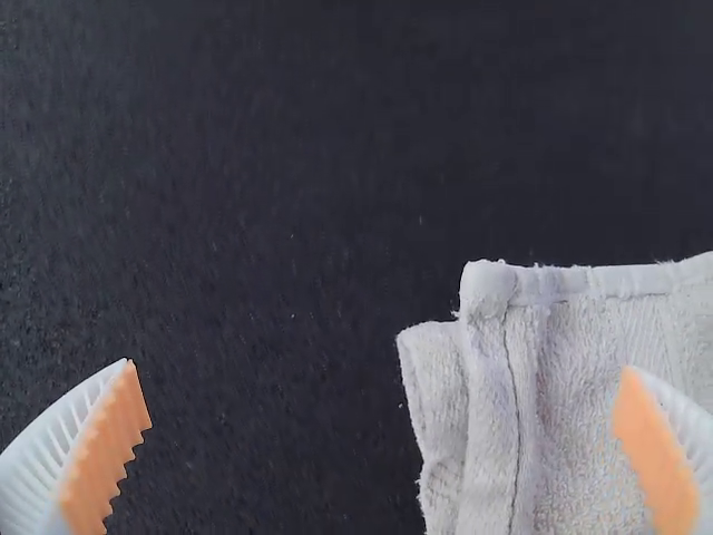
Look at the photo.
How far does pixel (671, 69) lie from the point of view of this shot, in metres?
0.25 m

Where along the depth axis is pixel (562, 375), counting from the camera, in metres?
0.18 m

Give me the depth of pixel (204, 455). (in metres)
0.19 m

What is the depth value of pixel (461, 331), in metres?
0.19 m

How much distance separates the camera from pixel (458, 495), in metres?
0.18 m

